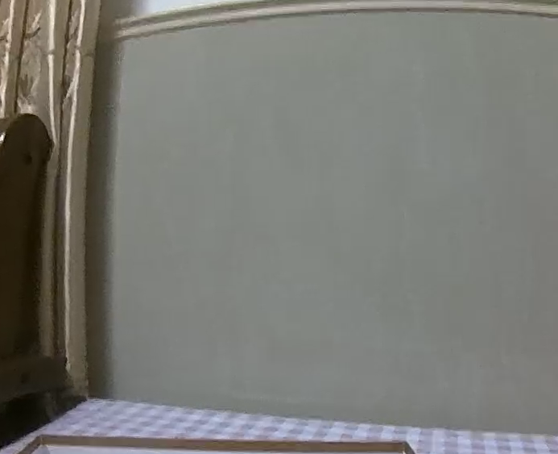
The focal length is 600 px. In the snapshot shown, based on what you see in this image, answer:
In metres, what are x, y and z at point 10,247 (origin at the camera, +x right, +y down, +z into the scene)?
(-0.368, 0.010, 0.770)

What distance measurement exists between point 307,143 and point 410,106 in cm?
14.1

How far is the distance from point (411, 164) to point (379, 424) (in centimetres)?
33.7

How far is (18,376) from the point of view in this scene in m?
0.688

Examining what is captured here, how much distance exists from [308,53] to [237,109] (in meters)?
0.121

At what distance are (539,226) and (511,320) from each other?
4.90 inches

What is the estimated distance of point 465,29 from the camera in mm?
741

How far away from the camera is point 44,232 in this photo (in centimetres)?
82.6

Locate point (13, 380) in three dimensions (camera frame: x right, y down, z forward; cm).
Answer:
(-33.4, 17.0, 67.6)

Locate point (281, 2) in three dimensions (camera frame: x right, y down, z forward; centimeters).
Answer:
(-0.5, -32.1, 81.5)

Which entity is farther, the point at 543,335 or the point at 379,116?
the point at 379,116

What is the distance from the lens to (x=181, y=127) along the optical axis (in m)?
0.845

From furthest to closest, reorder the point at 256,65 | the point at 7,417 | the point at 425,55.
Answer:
the point at 256,65 → the point at 425,55 → the point at 7,417

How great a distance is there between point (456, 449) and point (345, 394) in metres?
0.191

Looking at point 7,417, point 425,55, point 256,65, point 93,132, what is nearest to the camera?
point 7,417

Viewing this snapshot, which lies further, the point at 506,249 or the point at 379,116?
the point at 379,116

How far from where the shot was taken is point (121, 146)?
34.29 inches

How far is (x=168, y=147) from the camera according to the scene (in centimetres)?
84.8

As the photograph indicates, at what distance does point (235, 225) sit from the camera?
81.1 centimetres

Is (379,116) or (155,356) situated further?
(155,356)

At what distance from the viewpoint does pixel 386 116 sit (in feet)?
2.501

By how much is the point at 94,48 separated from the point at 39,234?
0.978 ft

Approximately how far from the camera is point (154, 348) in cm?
83.5
